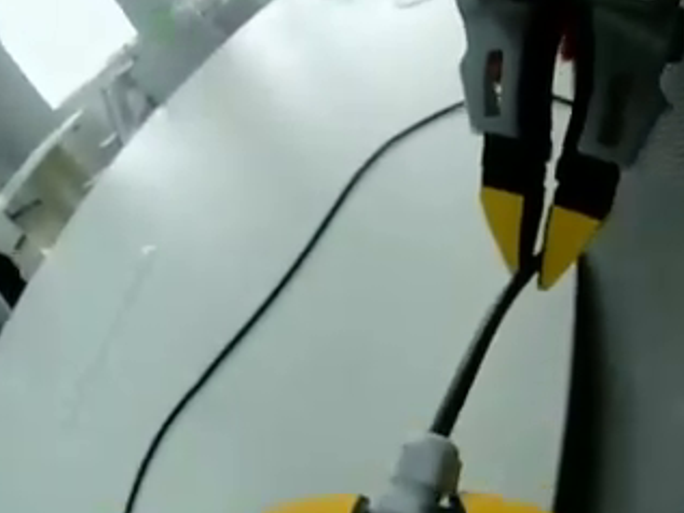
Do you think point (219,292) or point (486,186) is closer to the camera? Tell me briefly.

point (486,186)

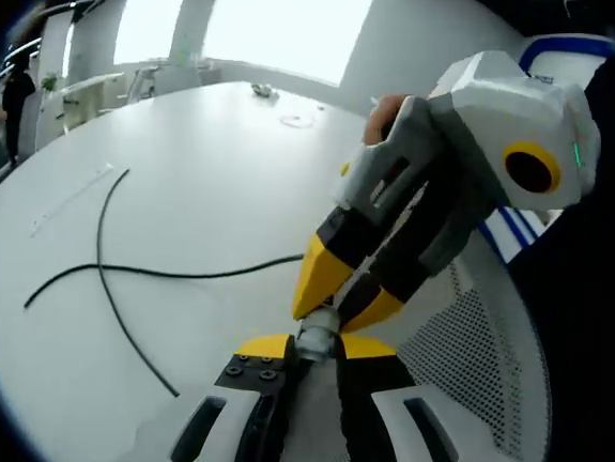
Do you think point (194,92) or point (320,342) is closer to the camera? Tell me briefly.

point (320,342)

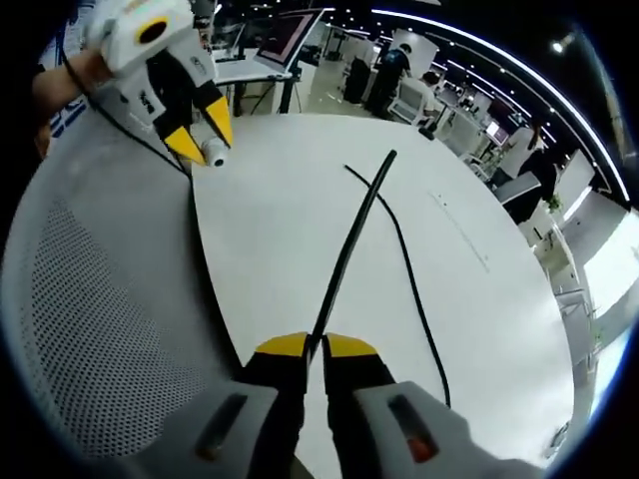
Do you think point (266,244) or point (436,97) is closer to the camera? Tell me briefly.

point (266,244)

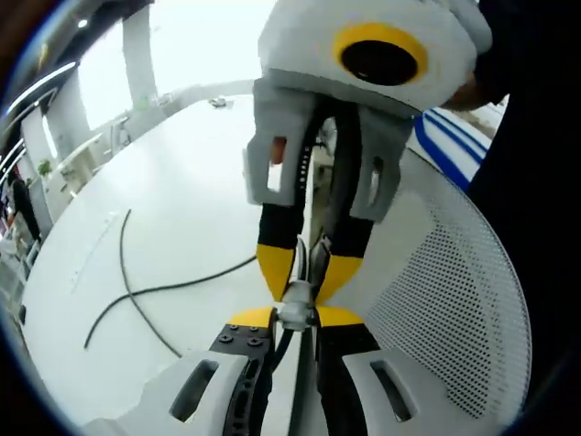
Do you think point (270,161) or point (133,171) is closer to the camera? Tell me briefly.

point (270,161)

